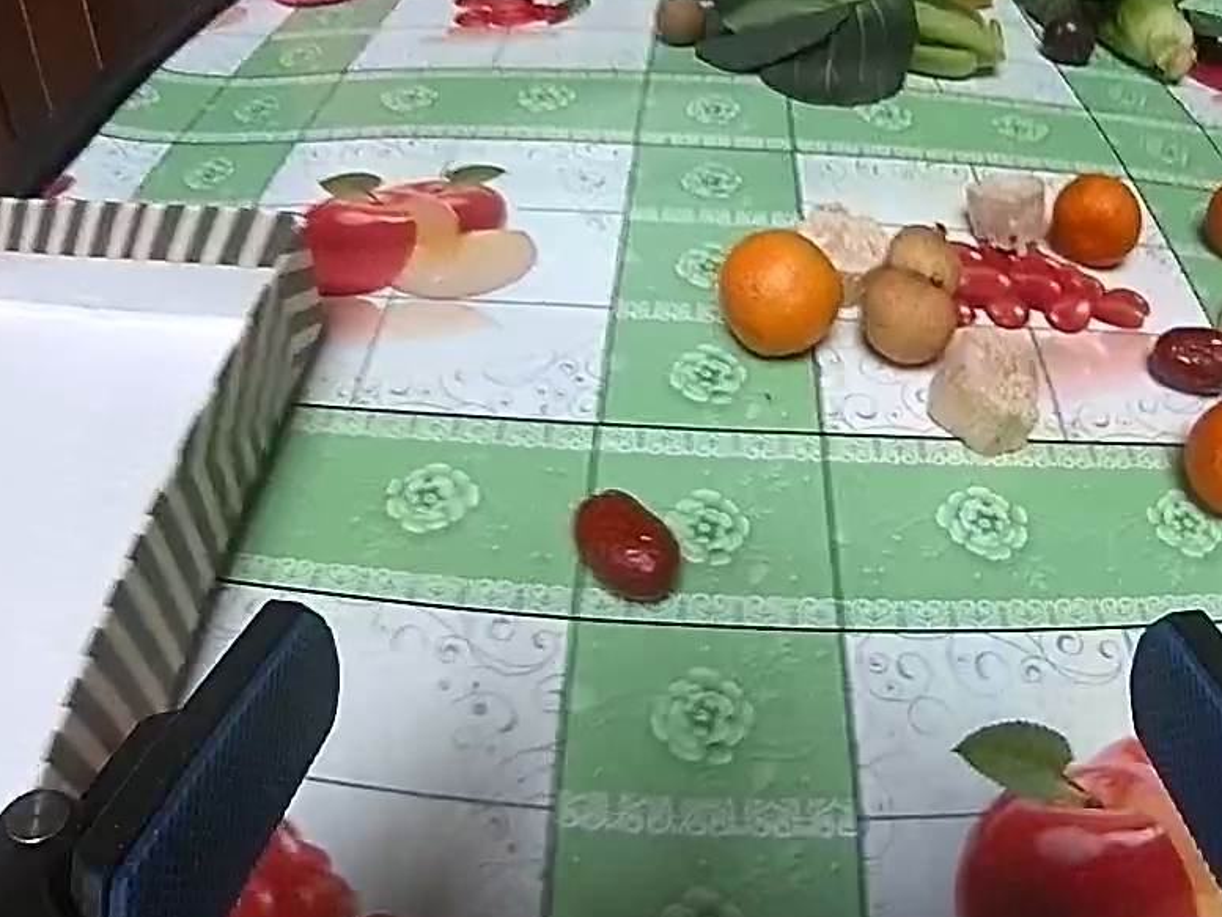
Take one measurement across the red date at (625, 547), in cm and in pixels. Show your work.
Actual span ~ 2.7 cm
Endpoints: (578, 508), (674, 588)
Span in the image = sqrt((674 - 578)**2 + (588 - 508)**2) = 125 px
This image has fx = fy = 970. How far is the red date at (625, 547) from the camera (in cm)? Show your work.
Distance from the camera = focal length * actual span / span in the image = 970 * 2.7 / 125 = 21.0 cm
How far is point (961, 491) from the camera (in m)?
0.240
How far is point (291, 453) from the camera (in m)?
0.234
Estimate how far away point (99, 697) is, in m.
0.138
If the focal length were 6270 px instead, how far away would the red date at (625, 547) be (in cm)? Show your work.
Distance from the camera = focal length * actual span / span in the image = 6270 * 2.7 / 125 = 135.4 cm
